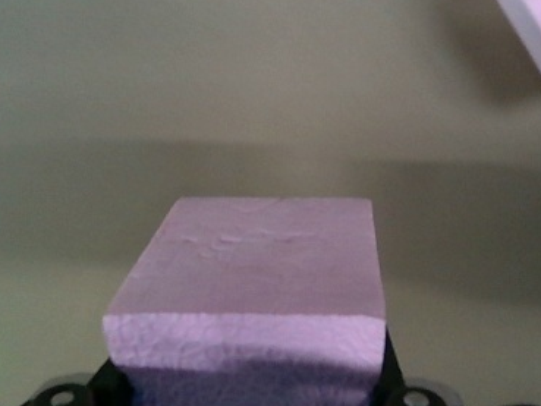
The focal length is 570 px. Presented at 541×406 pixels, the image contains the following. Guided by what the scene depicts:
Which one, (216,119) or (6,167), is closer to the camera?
(216,119)

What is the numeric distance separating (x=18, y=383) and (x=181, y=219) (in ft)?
0.84

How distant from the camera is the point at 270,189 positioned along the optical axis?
277mm

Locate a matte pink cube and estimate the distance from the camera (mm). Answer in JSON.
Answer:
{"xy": [249, 298], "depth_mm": 127}

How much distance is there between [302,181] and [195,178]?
5.2cm

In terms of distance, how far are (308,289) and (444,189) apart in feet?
0.51

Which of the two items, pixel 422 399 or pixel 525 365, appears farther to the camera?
pixel 525 365

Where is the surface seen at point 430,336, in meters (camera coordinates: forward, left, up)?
(0.306, -0.085, -0.070)

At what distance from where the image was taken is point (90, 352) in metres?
0.34

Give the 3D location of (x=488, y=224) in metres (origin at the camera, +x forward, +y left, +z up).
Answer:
(0.270, -0.105, -0.010)

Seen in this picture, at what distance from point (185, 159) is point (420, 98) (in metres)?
0.11

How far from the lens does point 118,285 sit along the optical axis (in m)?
0.32

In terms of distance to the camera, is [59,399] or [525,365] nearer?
[59,399]

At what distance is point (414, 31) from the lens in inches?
9.14

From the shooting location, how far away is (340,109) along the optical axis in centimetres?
25.3

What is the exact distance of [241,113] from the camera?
0.853ft

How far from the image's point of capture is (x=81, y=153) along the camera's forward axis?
28.0 centimetres

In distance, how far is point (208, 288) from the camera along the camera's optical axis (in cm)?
13.2
